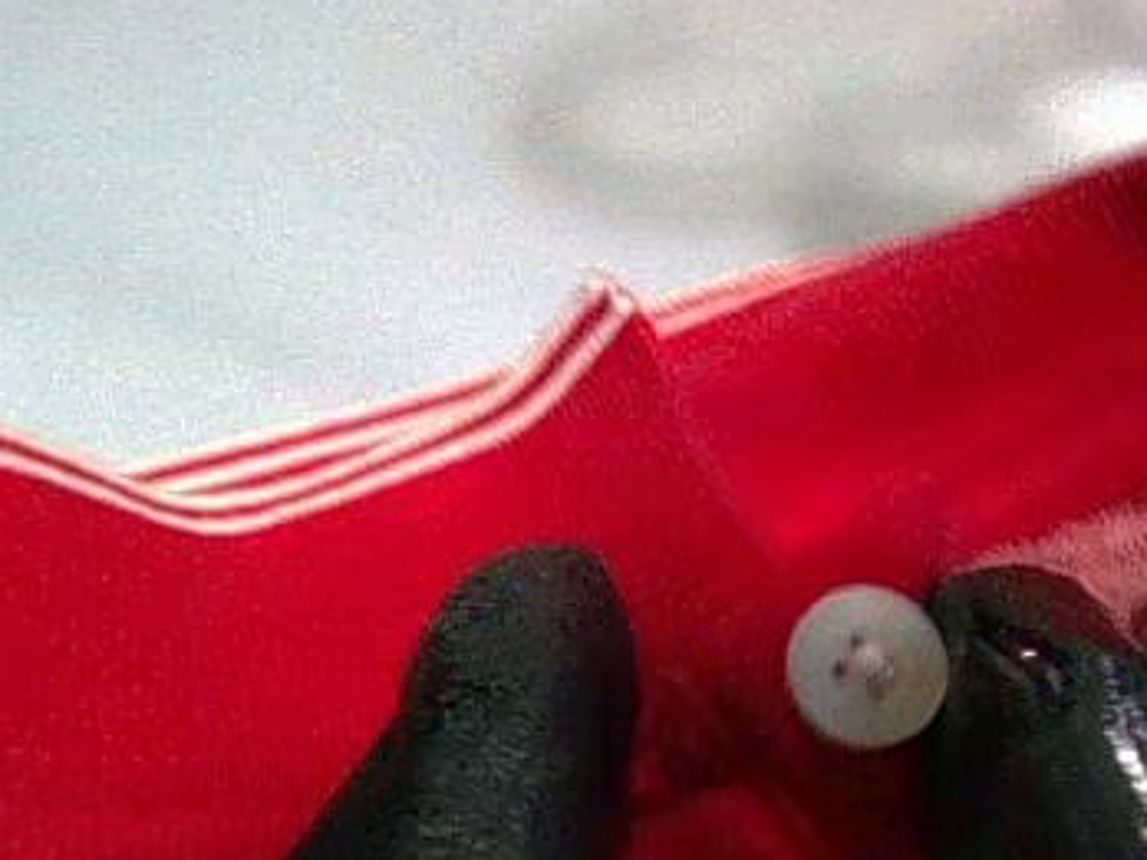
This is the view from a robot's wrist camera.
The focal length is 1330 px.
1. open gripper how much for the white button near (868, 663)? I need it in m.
Maybe 0.010 m.
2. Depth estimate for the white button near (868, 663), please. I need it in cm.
Depth: 8.7 cm.
